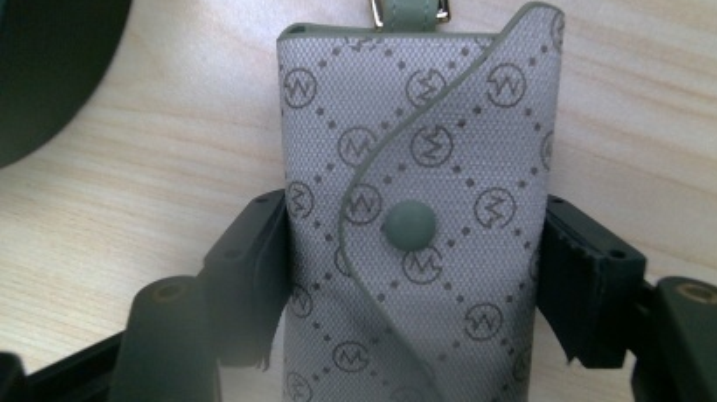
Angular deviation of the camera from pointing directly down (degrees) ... 12 deg
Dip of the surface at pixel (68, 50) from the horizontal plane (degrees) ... 90 deg
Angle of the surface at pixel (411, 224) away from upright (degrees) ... 87 deg
